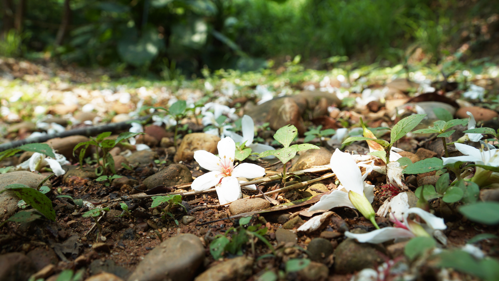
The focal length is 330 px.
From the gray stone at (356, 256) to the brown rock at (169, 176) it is 0.15 meters.
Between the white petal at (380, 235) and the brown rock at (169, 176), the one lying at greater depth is the brown rock.
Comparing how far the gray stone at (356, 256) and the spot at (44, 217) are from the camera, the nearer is the gray stone at (356, 256).
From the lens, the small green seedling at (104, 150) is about 0.27 meters away.
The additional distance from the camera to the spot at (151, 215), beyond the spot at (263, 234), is 0.03 meters.
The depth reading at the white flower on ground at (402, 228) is 0.17 meters.
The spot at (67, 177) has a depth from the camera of 0.27 meters.
